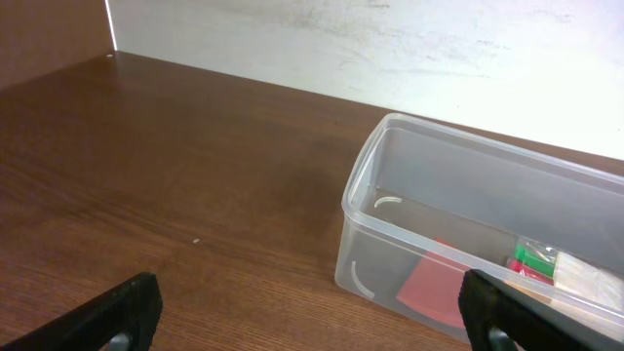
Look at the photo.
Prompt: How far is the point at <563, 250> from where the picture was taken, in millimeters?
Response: Estimated at 359 millimeters.

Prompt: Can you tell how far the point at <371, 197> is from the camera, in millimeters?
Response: 395 millimeters, roughly.

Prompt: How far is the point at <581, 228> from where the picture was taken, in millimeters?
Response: The point at <581, 228> sits about 338 millimeters away.

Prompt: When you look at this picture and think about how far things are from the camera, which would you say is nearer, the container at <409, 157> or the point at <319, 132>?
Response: The container at <409, 157> is closer.

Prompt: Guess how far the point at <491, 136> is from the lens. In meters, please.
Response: 0.578 meters, roughly.

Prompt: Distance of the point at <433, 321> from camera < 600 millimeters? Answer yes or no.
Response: Yes.

